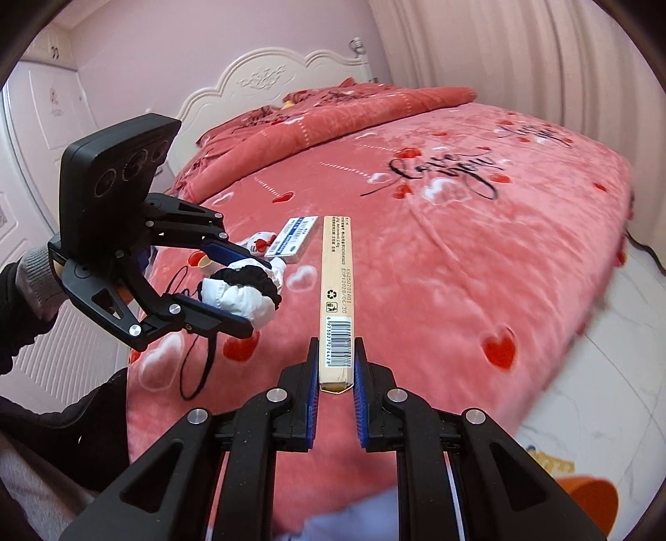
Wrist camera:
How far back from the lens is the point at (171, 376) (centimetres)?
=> 28.3 cm
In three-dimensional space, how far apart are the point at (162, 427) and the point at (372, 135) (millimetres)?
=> 1035 mm
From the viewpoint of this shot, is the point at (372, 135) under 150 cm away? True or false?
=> True
